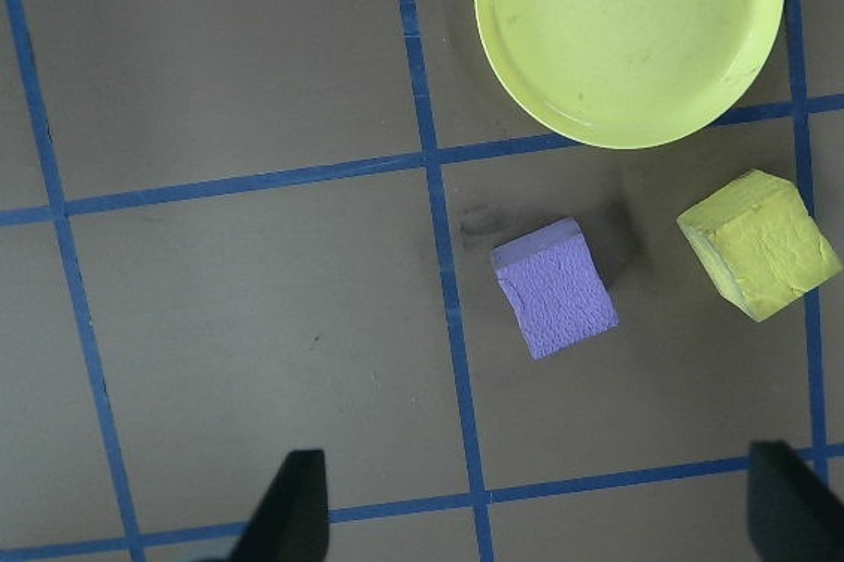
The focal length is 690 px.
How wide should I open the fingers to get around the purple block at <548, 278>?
about 5.2 centimetres
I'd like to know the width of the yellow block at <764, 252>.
about 7.2 centimetres
